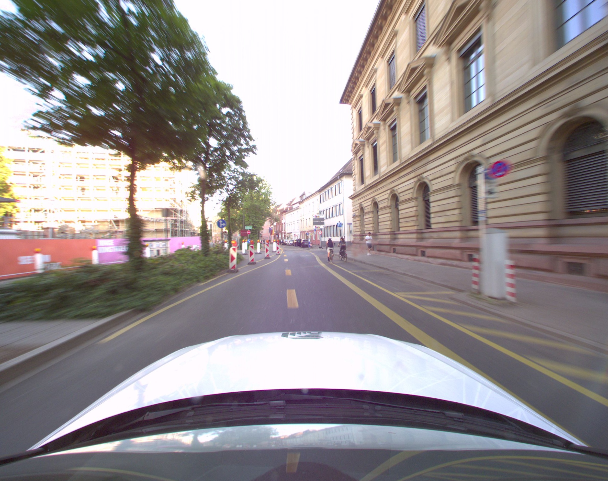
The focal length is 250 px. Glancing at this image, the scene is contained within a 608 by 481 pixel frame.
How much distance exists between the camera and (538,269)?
24.5 ft

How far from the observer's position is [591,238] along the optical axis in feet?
21.3

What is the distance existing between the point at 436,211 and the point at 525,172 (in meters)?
4.58

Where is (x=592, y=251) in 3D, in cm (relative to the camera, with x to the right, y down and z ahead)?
(690, 26, 611)

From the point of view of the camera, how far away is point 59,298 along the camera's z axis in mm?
4607

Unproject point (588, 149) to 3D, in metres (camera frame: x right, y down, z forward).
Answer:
(7.35, -2.32, 6.55)

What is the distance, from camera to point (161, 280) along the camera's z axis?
6.77 meters

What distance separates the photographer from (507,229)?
8441 mm

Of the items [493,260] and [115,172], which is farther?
[493,260]

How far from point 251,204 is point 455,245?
3387cm

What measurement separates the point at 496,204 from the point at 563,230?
82.1 inches

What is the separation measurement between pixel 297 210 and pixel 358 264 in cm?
5720

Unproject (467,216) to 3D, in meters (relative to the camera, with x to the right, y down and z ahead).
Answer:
(7.00, -1.02, 10.77)

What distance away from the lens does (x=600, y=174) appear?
21.0 ft

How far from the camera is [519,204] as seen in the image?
8.04 metres

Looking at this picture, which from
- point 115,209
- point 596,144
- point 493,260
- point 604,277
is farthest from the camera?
point 115,209

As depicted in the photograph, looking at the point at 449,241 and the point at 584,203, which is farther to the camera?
the point at 449,241

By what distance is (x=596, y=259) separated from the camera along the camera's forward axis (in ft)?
19.8

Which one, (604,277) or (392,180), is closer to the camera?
(604,277)

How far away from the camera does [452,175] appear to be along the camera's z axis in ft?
36.4

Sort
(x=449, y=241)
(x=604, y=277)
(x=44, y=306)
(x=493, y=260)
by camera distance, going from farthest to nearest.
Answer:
(x=449, y=241), (x=493, y=260), (x=604, y=277), (x=44, y=306)

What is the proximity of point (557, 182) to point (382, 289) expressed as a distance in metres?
5.81

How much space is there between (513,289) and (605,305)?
1.72m
